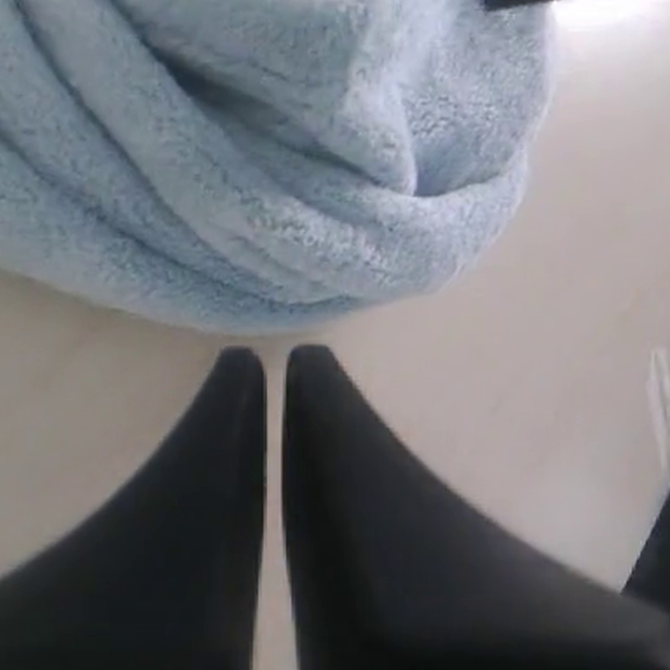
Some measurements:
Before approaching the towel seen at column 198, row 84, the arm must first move 2.0 centimeters to the left and 3.1 centimeters up.
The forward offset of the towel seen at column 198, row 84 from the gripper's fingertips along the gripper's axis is 10.2 centimeters.
